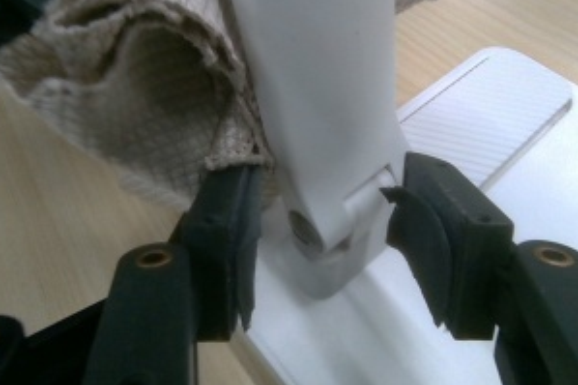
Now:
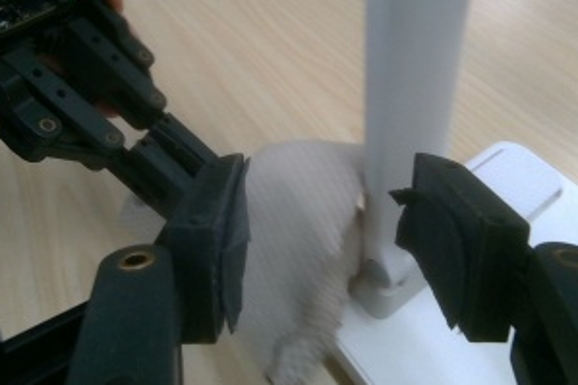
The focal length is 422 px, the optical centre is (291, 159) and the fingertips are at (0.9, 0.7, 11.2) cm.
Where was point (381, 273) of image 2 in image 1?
[310, 232]
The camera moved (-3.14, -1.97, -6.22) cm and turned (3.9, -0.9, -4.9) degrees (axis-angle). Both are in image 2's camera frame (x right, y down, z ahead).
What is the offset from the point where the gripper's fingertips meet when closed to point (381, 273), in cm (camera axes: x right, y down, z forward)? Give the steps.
Match in image 1: (310, 232)
Lens distortion: small
Without the rotation = (310, 232) rotated by (-3.9, 0.9, 4.9) degrees = (309, 264)
Disparity in x = 309 - 381 = -72 px
Pixels from centre = 309 - 291 = 18 px
Depth = (focal length * move right - pixels from centre * move ahead) / disparity = (422 * (-3.14) - 18 * (-6.22)) / (-72) = (-1325.08 - (-111.96)) / (-72) = -1213.12 / (-72) = 16.8 cm
Right of the camera = (x - centre x) * depth / focal length = (381 - 291) * 16.8 / 422 = 3.6 cm
Down from the camera = (y - centre y) * depth / focal length = (273 - 159) * 16.8 / 422 = 4.5 cm
Offset = (right, down, depth) - fingertips = (3.6, 4.5, 16.8) - (0.9, 0.7, 11.2) = (2.7, 3.8, 5.6) cm
Would closing now pinch that exact spot? no
